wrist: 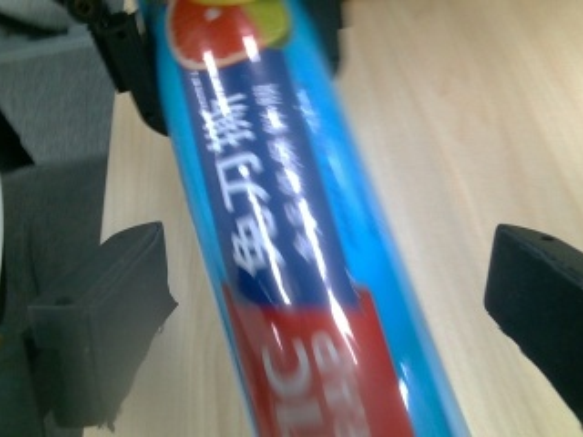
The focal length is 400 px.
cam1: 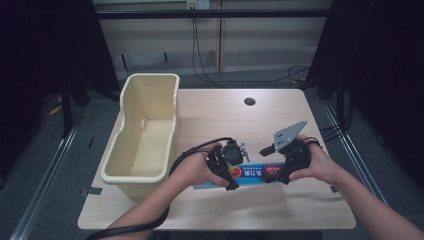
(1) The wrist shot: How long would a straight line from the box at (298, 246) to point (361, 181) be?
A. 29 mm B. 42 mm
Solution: A. 29 mm
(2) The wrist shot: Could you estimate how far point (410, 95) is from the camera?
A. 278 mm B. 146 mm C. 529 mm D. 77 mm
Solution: A. 278 mm
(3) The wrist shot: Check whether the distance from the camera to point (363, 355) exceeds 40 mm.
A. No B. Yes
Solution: B. Yes
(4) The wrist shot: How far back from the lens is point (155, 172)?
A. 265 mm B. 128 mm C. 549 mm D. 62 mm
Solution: A. 265 mm
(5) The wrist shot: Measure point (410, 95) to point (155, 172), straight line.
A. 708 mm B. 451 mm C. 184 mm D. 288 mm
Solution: C. 184 mm
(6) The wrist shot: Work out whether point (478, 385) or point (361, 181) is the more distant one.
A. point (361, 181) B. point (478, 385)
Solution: B. point (478, 385)
